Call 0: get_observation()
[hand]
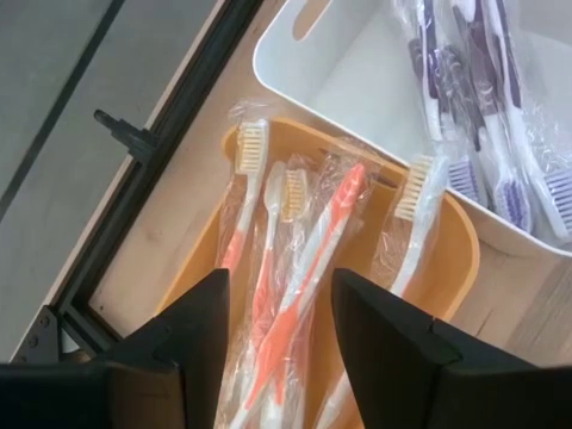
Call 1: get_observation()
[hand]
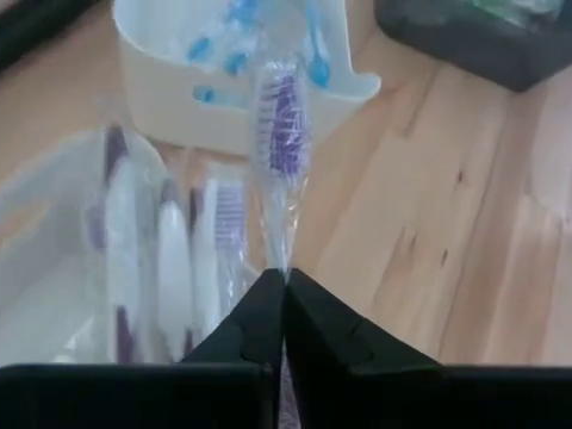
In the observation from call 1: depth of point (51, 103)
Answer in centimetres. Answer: Its depth is about 22.4 cm.
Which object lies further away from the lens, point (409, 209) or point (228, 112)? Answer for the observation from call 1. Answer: It would be point (409, 209).
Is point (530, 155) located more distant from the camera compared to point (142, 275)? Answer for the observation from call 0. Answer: no
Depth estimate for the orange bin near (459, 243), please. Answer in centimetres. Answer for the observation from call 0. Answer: The camera is 17.0 cm from the orange bin near (459, 243).
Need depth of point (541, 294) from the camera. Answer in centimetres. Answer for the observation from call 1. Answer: Point (541, 294) sits about 31.1 cm away.
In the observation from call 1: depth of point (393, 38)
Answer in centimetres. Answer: Somewhere near 36.4 cm.
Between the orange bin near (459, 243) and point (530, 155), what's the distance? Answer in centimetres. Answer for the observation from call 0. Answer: roughly 6.3 cm
